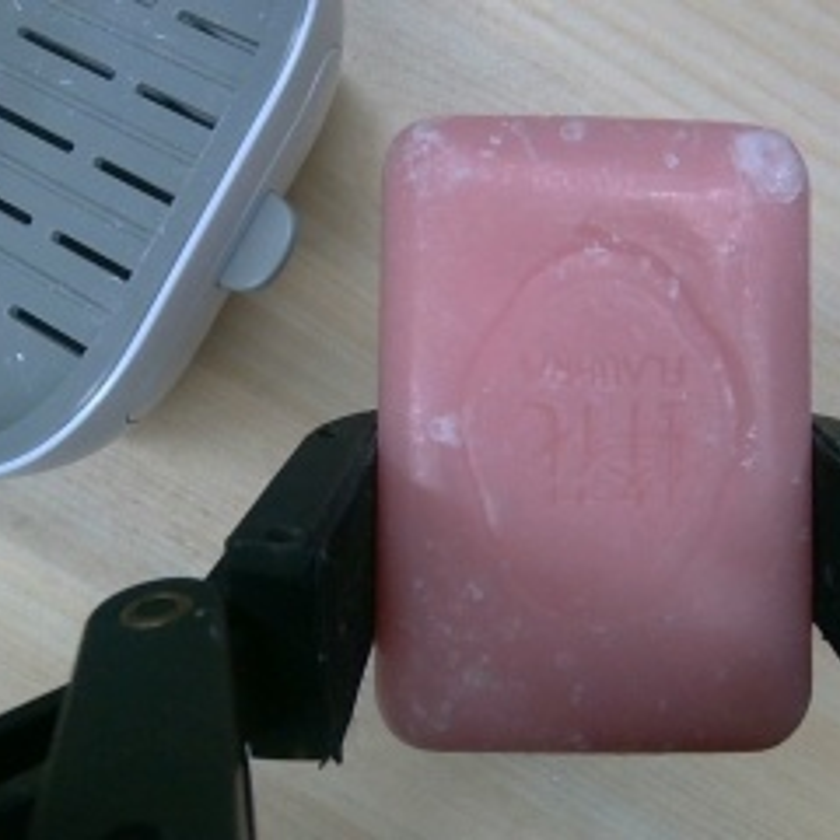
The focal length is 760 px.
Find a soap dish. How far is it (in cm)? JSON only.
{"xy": [47, 148], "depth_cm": 15.4}
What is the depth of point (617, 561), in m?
0.083
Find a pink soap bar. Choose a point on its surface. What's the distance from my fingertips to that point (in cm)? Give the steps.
Where the fingertips would meet: pixel (583, 463), depth ~ 11.2 cm
Pink soap bar: pixel (593, 572), depth ~ 8.3 cm
Forward = object depth - fingertip depth = 8.3 - 11.2 = -2.9 cm
Right of the fingertips ~ -0.1 cm
Down from the fingertips ~ 1.0 cm
Distance = sqrt(forward**2 + right**2 + down**2) = sqrt((-2.9)**2 + (-0.1)**2 + 1.0**2) = 3.1 cm
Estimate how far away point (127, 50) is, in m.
0.155
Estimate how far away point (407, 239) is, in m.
0.086
